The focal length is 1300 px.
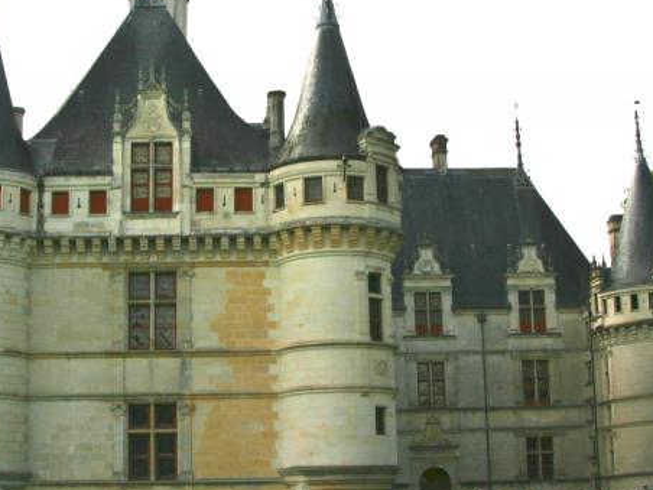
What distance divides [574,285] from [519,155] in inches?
207

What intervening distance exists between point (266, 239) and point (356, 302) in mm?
2398

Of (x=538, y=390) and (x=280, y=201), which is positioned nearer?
(x=280, y=201)

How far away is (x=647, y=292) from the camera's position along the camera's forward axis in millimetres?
39458

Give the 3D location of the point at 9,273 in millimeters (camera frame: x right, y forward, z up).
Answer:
(-6377, 25989, -581)

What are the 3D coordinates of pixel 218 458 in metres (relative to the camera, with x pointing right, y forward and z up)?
(-2.17, 26.14, -4.31)

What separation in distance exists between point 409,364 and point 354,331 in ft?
52.8

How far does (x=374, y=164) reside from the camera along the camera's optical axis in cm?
2650

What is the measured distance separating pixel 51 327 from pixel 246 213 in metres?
4.63

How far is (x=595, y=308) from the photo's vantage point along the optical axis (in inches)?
1623

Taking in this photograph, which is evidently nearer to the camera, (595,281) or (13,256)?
(13,256)

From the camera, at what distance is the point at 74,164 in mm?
27315

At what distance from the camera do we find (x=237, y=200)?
27.0 metres

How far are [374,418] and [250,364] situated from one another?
9.22ft

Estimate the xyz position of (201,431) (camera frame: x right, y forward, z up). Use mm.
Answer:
(-2529, 26228, -3768)

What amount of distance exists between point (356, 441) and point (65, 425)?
588 centimetres

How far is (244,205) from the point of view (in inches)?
1062

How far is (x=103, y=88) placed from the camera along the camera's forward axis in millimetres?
28868

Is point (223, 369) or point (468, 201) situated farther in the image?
point (468, 201)

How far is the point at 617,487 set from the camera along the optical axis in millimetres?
40089

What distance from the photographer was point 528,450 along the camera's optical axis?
41.4 meters
